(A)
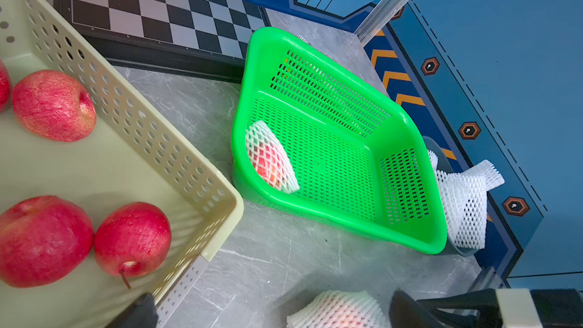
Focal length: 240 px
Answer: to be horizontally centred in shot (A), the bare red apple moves right.
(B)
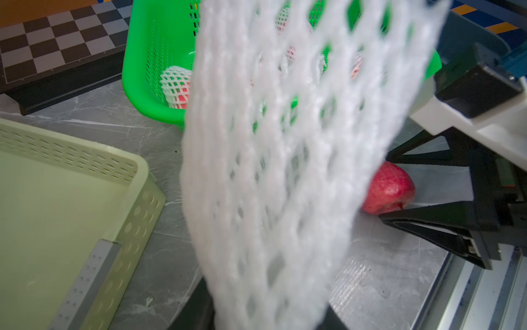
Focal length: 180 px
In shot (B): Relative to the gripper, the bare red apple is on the right.
